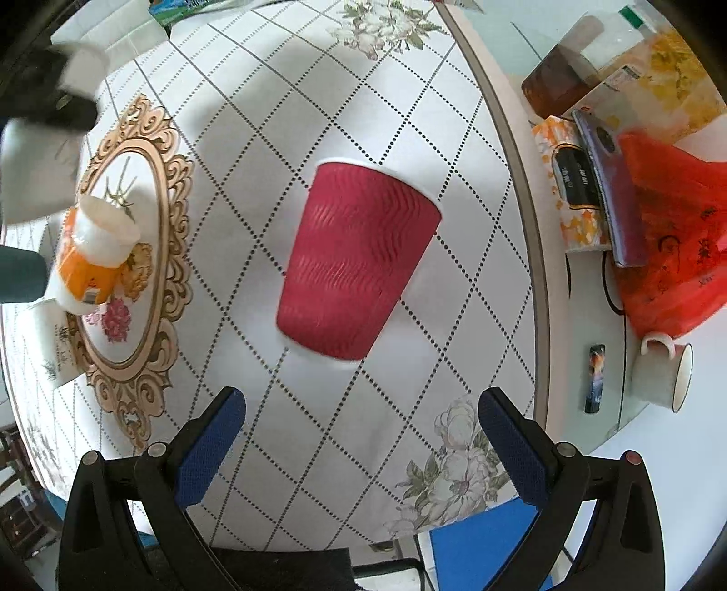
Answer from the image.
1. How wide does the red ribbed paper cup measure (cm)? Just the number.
6.8
